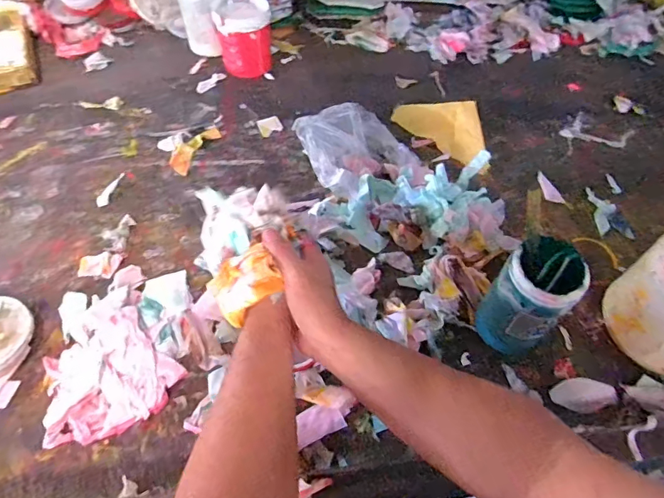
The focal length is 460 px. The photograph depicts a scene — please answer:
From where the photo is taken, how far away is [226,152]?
2.820ft

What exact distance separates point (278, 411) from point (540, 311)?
1.054 ft

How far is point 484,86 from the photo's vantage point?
1.014 meters

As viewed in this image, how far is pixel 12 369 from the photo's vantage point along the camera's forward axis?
24.48 inches

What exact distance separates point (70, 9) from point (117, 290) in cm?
73.8

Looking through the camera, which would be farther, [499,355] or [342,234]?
[342,234]

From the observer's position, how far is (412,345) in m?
0.630

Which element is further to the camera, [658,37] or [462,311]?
[658,37]

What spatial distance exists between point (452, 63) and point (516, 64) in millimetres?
162

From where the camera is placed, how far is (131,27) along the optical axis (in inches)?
41.81

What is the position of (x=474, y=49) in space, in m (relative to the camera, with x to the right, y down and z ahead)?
(0.335, -0.468, 1.054)

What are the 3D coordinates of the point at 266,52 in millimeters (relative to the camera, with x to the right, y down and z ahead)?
(-139, -422, 989)

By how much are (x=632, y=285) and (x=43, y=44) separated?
1.206m

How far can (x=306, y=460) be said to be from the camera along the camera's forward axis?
0.575 m

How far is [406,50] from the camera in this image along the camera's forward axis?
106.6 cm

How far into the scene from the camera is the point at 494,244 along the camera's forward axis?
0.737 meters

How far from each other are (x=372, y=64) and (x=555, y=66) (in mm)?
452

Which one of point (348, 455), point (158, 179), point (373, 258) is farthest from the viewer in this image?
point (158, 179)

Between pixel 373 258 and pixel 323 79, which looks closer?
pixel 373 258

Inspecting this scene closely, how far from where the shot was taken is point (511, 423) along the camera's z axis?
40.6cm

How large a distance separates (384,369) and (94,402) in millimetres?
378

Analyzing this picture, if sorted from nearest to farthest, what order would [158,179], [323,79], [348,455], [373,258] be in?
[348,455] → [373,258] → [158,179] → [323,79]

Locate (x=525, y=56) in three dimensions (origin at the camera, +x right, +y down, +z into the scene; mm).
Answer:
(473, -470, 1086)
